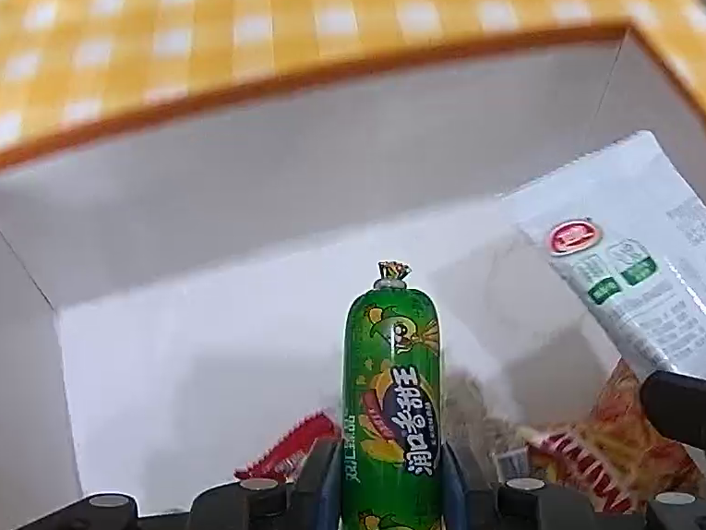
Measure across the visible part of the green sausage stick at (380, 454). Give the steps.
True span: about 2.0 cm
Edges: (343, 454), (437, 454)
Span in pixels = 437 - 343 = 94 px
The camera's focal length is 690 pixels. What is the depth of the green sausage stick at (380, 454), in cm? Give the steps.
Depth = focal length * true span / span in pixels = 690 * 2.0 / 94 = 14.7 cm
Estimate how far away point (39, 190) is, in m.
0.244
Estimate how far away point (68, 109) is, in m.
0.384
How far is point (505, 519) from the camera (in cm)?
10.6
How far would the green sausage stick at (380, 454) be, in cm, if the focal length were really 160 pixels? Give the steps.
Depth = focal length * true span / span in pixels = 160 * 2.0 / 94 = 3.4 cm
